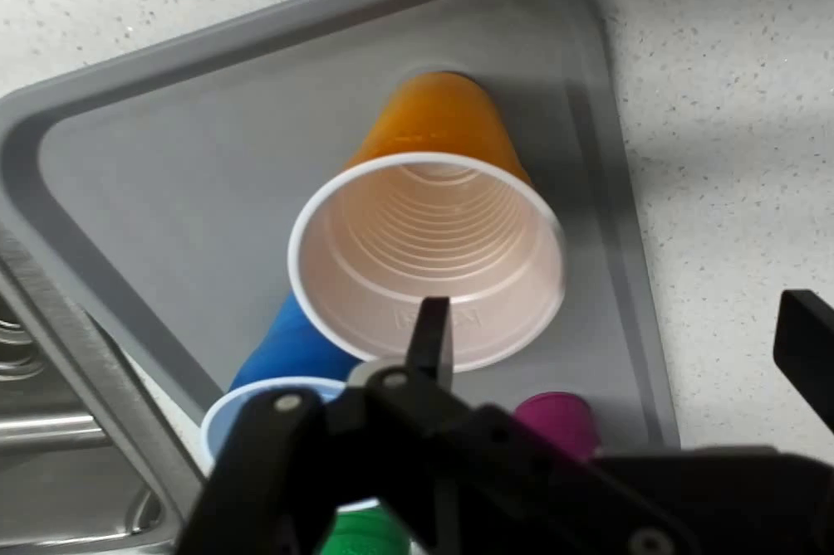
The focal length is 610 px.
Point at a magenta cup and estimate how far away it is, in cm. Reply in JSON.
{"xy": [551, 412], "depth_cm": 40.5}
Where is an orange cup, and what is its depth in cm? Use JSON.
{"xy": [430, 224], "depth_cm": 27.7}
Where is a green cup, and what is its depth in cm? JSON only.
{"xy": [367, 524], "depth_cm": 36.0}
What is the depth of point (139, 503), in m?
0.529
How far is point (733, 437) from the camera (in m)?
0.469
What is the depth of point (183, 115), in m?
0.289
